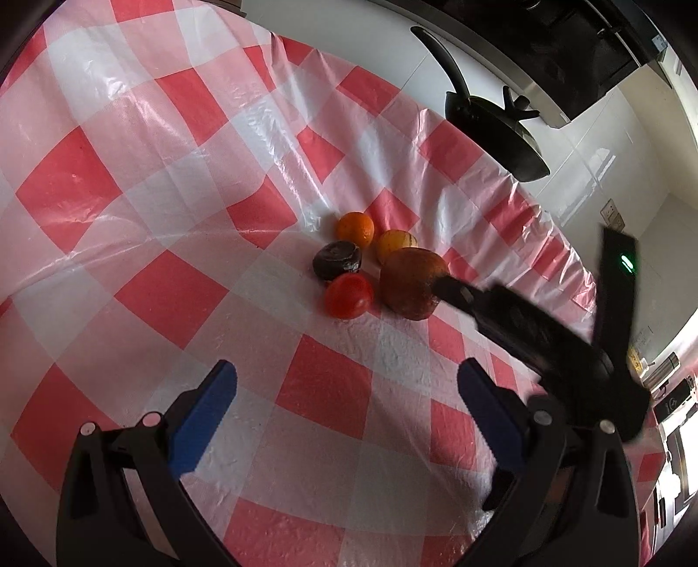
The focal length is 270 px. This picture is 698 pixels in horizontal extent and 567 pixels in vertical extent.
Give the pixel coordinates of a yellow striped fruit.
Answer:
(396, 244)

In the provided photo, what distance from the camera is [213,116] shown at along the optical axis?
0.462 feet

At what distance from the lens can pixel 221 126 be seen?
0.493 feet

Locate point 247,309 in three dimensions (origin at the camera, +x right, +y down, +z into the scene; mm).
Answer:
(-64, 14, 163)

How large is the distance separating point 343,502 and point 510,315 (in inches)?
5.03

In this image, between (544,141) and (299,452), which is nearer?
(299,452)

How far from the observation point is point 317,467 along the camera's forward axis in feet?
0.38

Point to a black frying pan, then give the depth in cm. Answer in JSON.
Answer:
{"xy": [501, 130], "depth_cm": 38.4}

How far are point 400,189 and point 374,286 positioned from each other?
0.12m

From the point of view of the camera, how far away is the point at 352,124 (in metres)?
0.25

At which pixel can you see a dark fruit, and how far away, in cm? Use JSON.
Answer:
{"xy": [337, 260], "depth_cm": 21.3}

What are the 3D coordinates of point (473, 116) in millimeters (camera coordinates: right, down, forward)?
(244, -332, 404)

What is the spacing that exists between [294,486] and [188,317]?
0.11m

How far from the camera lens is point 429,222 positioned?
29.9cm

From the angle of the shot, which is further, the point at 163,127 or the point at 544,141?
the point at 544,141

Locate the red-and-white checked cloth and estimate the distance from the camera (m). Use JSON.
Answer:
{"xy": [174, 287], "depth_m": 0.140}

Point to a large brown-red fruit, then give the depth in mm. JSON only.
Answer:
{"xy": [410, 281], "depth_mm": 217}

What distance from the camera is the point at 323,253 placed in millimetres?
220

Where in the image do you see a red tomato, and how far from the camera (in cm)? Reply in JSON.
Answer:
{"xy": [347, 295], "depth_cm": 18.9}

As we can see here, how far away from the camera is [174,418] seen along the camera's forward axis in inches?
2.48

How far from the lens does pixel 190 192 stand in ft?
0.48

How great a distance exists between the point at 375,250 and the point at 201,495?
27.1cm

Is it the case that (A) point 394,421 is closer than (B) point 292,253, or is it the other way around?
(A) point 394,421
